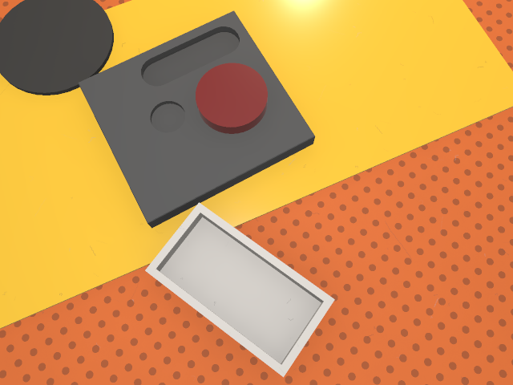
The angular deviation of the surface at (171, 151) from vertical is 90 deg.
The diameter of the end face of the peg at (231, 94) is 5.2 cm.
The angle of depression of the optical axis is 72 deg.
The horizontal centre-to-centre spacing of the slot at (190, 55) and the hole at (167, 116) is 5.4 cm.
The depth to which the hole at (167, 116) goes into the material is 0.4 cm.
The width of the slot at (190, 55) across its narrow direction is 2.6 cm.
